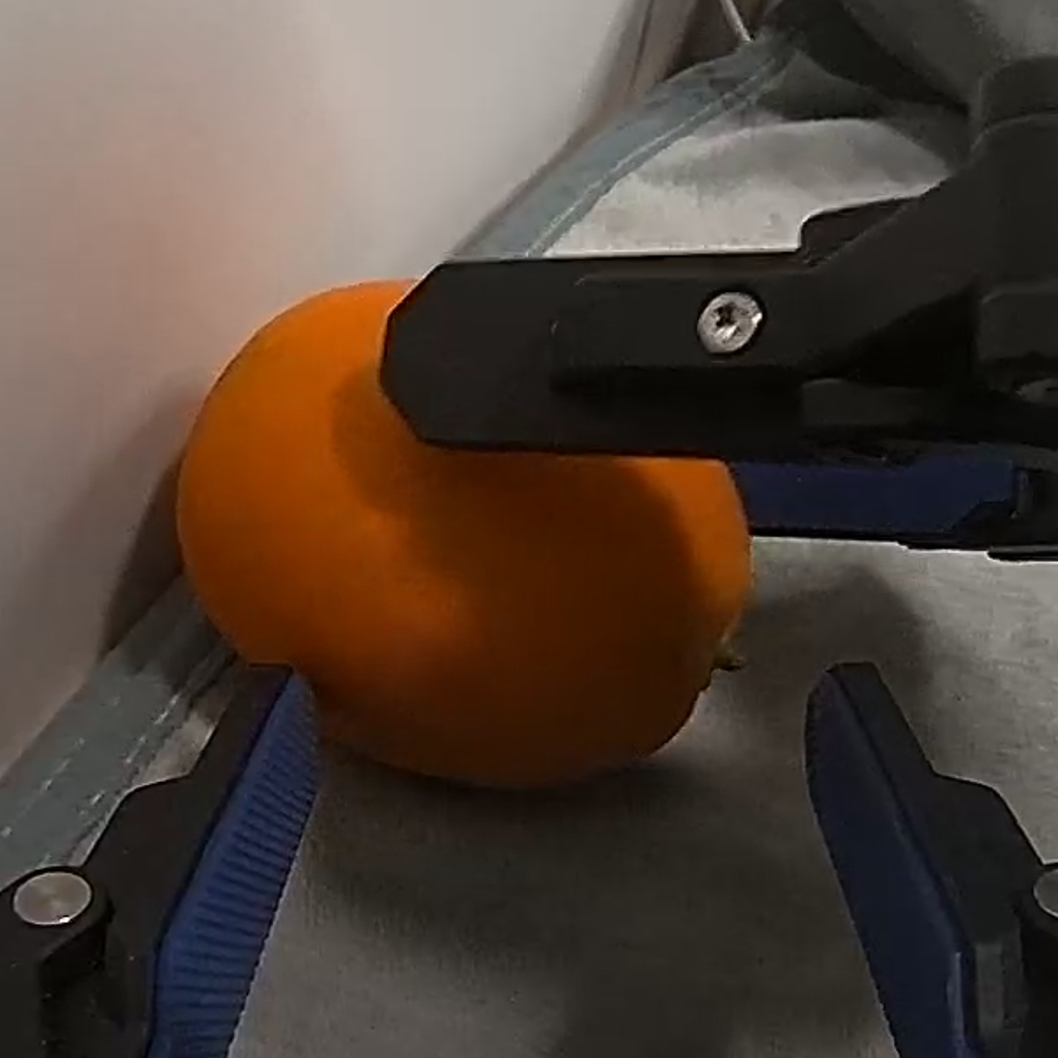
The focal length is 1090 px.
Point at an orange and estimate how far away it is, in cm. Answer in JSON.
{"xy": [481, 615], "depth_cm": 11.8}
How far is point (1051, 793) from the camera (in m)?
0.168
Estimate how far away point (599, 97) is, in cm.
27.1
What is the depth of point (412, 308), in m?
0.116
